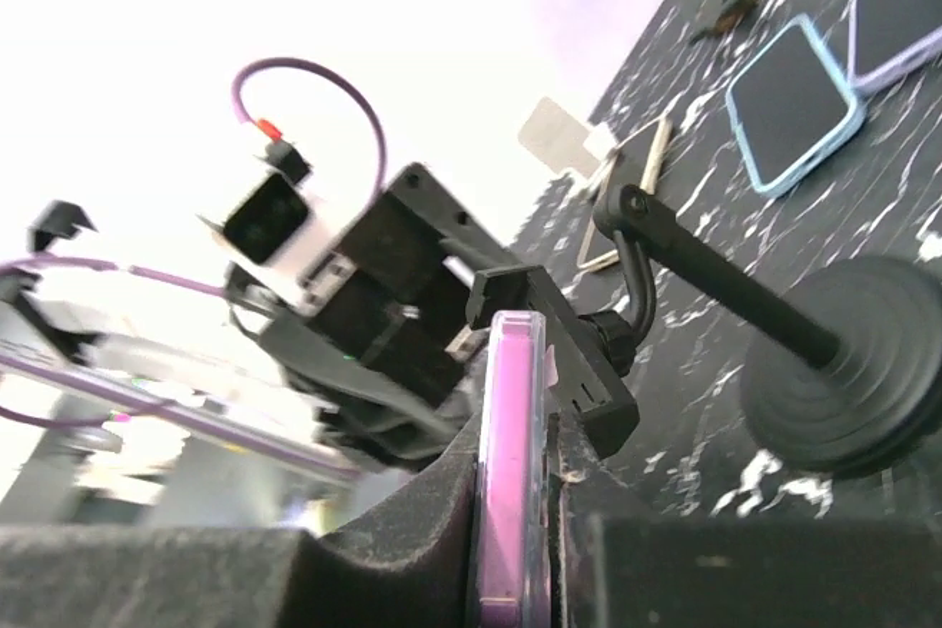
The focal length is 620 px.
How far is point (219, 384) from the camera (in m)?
0.53
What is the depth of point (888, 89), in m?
0.36
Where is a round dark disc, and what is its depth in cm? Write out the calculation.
Location: (839, 418)
Edge pixels: (788, 465), (924, 272)
Size in the image = sqrt((924 - 788)^2 + (465 - 272)^2) = 236 px
True size ≈ 10.7 cm
Depth = focal length * true size / size in the image = 620 * 10.7 / 236 = 28.1 cm
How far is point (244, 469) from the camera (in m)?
1.08
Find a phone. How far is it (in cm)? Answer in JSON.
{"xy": [793, 103], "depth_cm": 41.1}
